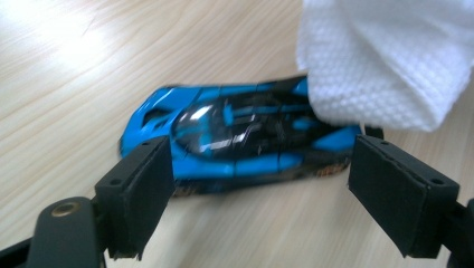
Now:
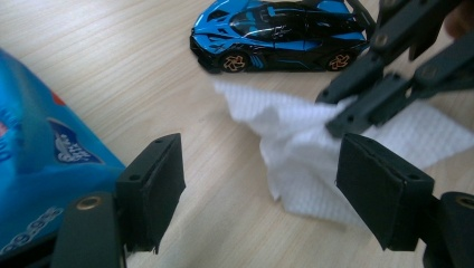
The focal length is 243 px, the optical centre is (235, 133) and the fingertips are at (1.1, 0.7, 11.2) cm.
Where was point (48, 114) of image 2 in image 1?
out of view
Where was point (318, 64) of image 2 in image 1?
[301, 175]
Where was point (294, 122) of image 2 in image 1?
out of view
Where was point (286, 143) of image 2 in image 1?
out of view
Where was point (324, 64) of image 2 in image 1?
[311, 173]
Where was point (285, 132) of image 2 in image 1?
out of view
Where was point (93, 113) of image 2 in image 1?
out of view
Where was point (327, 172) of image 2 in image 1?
out of view
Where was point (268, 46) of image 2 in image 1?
[227, 171]
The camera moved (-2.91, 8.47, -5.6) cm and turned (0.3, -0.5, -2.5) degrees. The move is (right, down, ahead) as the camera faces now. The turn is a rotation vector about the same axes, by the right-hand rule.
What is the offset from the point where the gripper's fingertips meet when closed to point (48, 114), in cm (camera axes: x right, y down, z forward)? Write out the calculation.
Same point in image 1: out of view, so can't triangulate
Estimated depth ≈ 11.9 cm
Right of the camera = (x - centre x) * depth / focal length = (48 - 235) * 11.9 / 243 = -9.2 cm
Down from the camera = (y - centre y) * depth / focal length = (114 - 133) * 11.9 / 243 = -0.9 cm
From the fingertips = (right, down, depth) - fingertips = (-9.2, -0.9, 11.9) - (1.1, 0.7, 11.2) = (-10.3, -1.6, 0.7) cm
If I closed now, would that point be between the fingertips? no
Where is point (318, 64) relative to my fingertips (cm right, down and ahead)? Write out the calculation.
Same point in image 1: (301, 175)
Lens distortion: small
Without the rotation = (301, 175) rotated by (-0.3, 0.5, 2.5) degrees = (301, 179)
Parallax in y = 179 - 64 = 115 px
Pixels from centre = 179 - 133 = 46 px
Depth = (focal length * move down - pixels from centre * move ahead) / parallax = (243 * 8.47 - 46 * (-5.6)) / 115 = (2058.21 - (-257.6)) / 115 = 2315.81 / 115 = 20.1 cm
Right of the camera = (x - centre x) * depth / focal length = (318 - 235) * 20.1 / 243 = 6.9 cm
Down from the camera = (y - centre y) * depth / focal length = (64 - 133) * 20.1 / 243 = -5.7 cm
From the fingertips = (right, down, depth) - fingertips = (6.9, -5.7, 20.1) - (1.1, 0.7, 11.2) = (5.8, -6.4, 8.9) cm
If I closed now, would that point be between the fingertips? no
